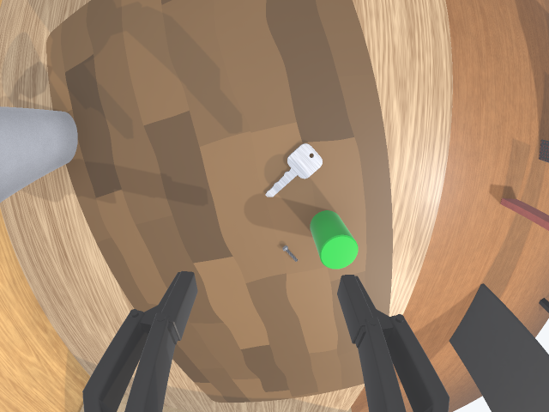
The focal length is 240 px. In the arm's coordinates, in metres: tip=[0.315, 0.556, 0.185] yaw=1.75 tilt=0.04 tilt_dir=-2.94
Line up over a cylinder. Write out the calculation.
Cylinder: pixel (333, 240)
Going straight down, the gripper lands at: (268, 223)
Offset right in the image ≈ 0.047 m
Offset up in the image ≈ 0.010 m, ignoring height (the point only appears below the landing spot because of the viewpoint)
Image right, in the arm's axes = (cos(yaw), sin(yaw)) = (cos(1.75), sin(1.75)) = (-0.178, 0.984)
Image up, in the arm's axes = (-sin(yaw), cos(yaw)) = (-0.984, -0.178)
Move = offset right * image right + offset up * image up = 0.047 * (-0.178, 0.984) + 0.010 * (-0.984, -0.178) = (-0.018, 0.044) m
Goal = tip + move = (0.315, 0.556) + (-0.018, 0.044) = (0.297, 0.600) m
Length of the move = sqrt((-0.018)^2 + 0.044^2) = 0.048 m
Lined up before the move (within 0.02 m)? 0.048 >= 0.02, so no
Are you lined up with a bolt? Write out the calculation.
Bolt: pixel (289, 252)
Going straight down, the gripper lands at: (268, 223)
Offset right in the image ≈ 0.020 m
Offset up in the image ≈ -0.029 m
Image right, in the arm's axes = (cos(yaw), sin(yaw)) = (cos(1.75), sin(1.75)) = (-0.178, 0.984)
Image up, in the arm's axes = (-sin(yaw), cos(yaw)) = (-0.984, -0.178)
Move = offset right * image right + offset up * image up = 0.020 * (-0.178, 0.984) + (-0.029) * (-0.984, -0.178) = (0.025, 0.025) m
Goal = tip + move = (0.315, 0.556) + (0.025, 0.025) = (0.340, 0.581) m
Length of the move = sqrt(0.025^2 + 0.025^2) = 0.035 m
Lined up (within 0.02 m)? 0.035 >= 0.02, so no
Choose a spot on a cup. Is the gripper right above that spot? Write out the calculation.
Cup: pixel (33, 145)
Going straight down, the gripper lands at: (268, 223)
Offset right in the image ≈ -0.198 m
Offset up in the image ≈ 0.090 m
Image right, in the arm's axes = (cos(yaw), sin(yaw)) = (cos(1.75), sin(1.75)) = (-0.178, 0.984)
Image up, in the arm's axes = (-sin(yaw), cos(yaw)) = (-0.984, -0.178)
Move = offset right * image right + offset up * image up = -0.198 * (-0.178, 0.984) + 0.090 * (-0.984, -0.178) = (-0.053, -0.211) m
Goal = tip + move = (0.315, 0.556) + (-0.053, -0.211) = (0.262, 0.345) m
Length of the move = sqrt((-0.053)^2 + (-0.211)^2) = 0.218 m
Lined up (within 0.02 m)? 0.218 >= 0.02, so no
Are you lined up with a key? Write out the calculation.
Key: pixel (298, 166)
Going straight down, the gripper lands at: (268, 223)
Offset right in the image ≈ 0.023 m
Offset up in the image ≈ 0.054 m
Image right, in the arm's axes = (cos(yaw), sin(yaw)) = (cos(1.75), sin(1.75)) = (-0.178, 0.984)
Image up, in the arm's axes = (-sin(yaw), cos(yaw)) = (-0.984, -0.178)
Move = offset right * image right + offset up * image up = 0.023 * (-0.178, 0.984) + 0.054 * (-0.984, -0.178) = (-0.057, 0.013) m
Goal = tip + move = (0.315, 0.556) + (-0.057, 0.013) = (0.258, 0.569) m
Length of the move = sqrt((-0.057)^2 + 0.013^2) = 0.058 m
Lined up (within 0.02 m)? 0.058 >= 0.02, so no
